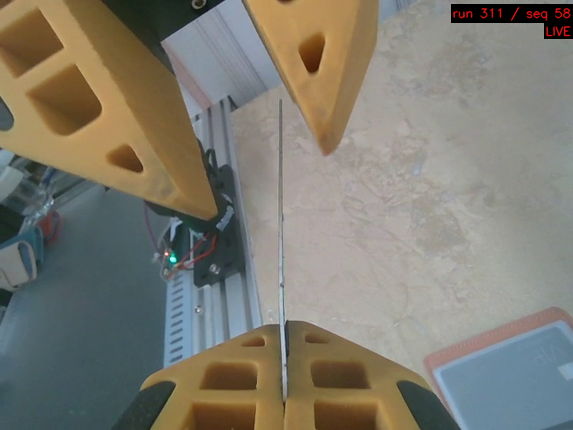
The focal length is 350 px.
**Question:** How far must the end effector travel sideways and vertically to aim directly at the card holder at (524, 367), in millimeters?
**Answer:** Shift it 162 mm to the right and 129 mm down.

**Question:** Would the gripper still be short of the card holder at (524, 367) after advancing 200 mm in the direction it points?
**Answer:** no

